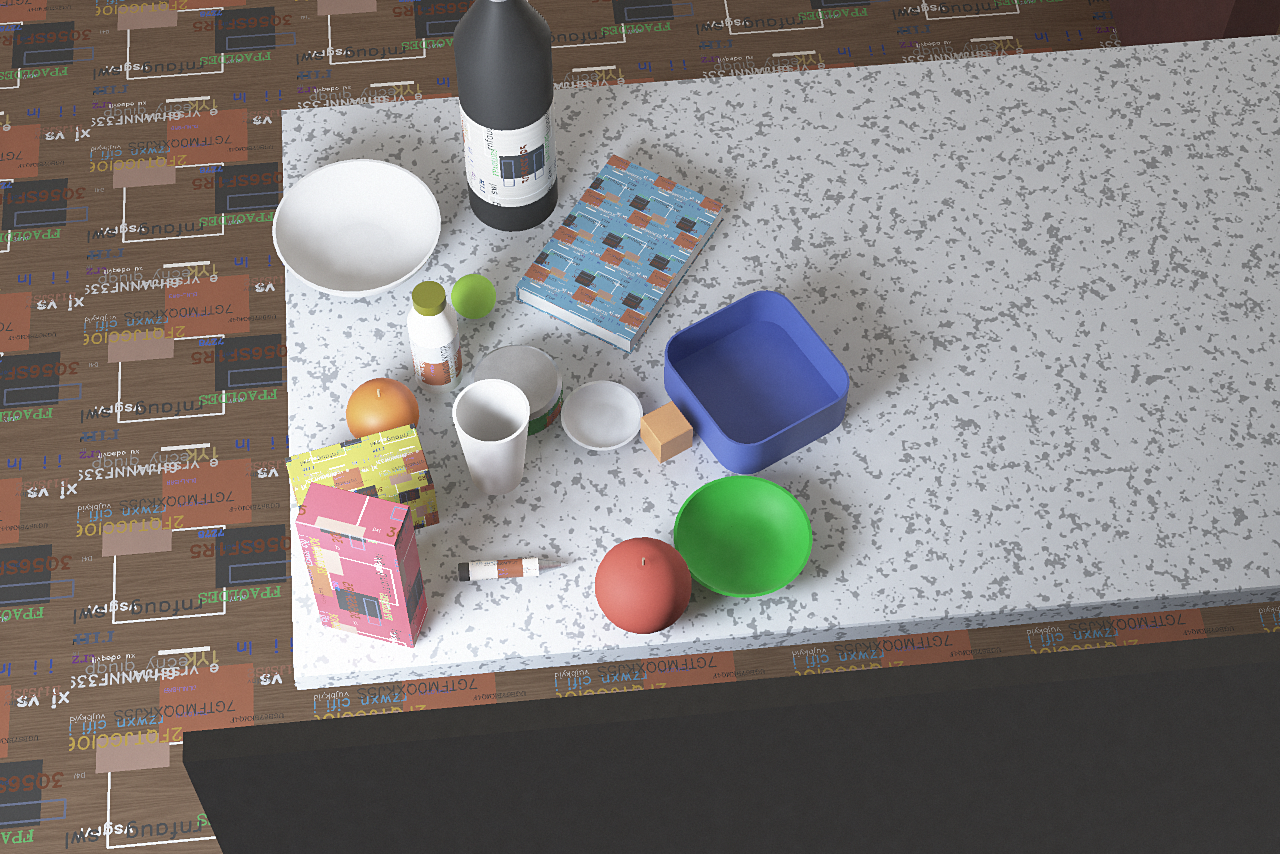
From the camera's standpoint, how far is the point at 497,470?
1935mm

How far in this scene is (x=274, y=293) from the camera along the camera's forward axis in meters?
3.05

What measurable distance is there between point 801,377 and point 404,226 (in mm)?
418

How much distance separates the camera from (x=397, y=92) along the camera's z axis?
127.74 inches

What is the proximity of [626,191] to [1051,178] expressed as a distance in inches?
16.75

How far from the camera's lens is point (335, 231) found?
83.94 inches

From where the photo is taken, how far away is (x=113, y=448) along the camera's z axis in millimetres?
2920

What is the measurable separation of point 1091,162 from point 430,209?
661mm

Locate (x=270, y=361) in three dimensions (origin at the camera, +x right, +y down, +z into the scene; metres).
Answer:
(-0.507, -0.090, 2.994)

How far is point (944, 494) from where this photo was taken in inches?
78.18

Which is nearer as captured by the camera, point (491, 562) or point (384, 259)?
point (491, 562)

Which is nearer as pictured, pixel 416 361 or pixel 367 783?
pixel 367 783

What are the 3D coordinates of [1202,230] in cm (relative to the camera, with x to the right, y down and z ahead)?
(55.2, -19.3, 214.3)

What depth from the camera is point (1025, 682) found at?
135.8cm

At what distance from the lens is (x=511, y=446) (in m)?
1.90

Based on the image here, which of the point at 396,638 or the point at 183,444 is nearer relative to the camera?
the point at 396,638

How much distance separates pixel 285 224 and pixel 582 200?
0.29 meters
